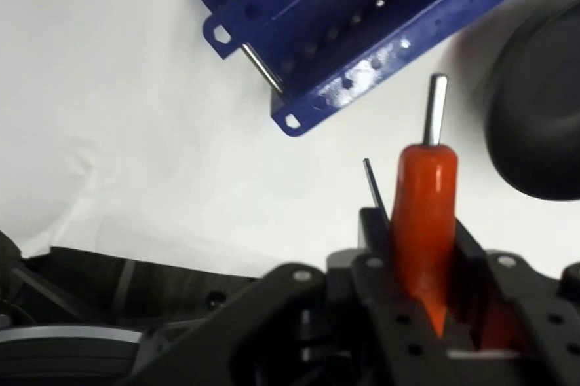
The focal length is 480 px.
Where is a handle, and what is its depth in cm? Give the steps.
Location: (427, 199)
Edges: (394, 203), (454, 206)
Size in the image = sqrt((454 - 394)**2 + (206 - 203)**2) = 60 px
Physical size ~ 1.7 cm
Depth = focal length * physical size / size in the image = 480 * 1.7 / 60 = 13.6 cm
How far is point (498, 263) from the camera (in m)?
0.123
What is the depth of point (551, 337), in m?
0.089
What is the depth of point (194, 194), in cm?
44.1
